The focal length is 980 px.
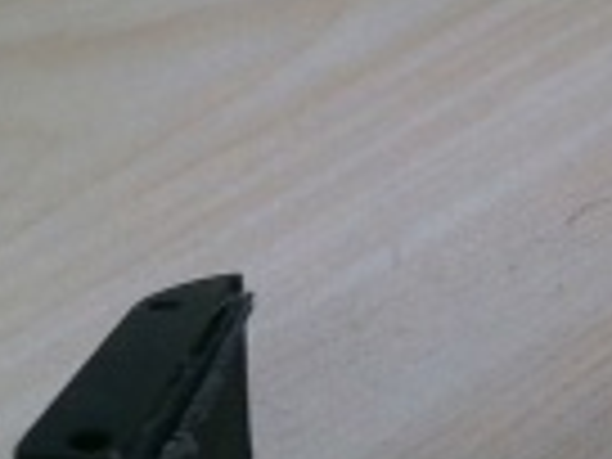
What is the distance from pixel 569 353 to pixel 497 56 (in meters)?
0.06

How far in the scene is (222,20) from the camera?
0.571 feet

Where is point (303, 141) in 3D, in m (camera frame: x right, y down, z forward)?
(0.000, -0.014, 0.158)

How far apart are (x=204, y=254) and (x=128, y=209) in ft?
0.05

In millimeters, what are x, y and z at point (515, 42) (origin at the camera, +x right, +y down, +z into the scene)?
(38, -33, 172)

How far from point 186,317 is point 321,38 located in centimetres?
9.3

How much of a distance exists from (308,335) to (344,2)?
0.07 meters

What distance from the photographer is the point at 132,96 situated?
0.16 meters

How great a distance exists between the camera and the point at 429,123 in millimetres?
161

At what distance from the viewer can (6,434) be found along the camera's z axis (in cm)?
12.9

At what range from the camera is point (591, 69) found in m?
0.17

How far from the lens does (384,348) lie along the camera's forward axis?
0.448 ft

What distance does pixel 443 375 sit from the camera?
0.440ft

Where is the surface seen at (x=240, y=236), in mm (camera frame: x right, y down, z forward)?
(-9, 1, 148)

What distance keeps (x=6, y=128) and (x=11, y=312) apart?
0.03 m

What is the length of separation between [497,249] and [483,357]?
0.062 feet

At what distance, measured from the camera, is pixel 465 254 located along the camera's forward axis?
0.15 meters

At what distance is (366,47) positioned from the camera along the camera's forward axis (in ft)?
0.56
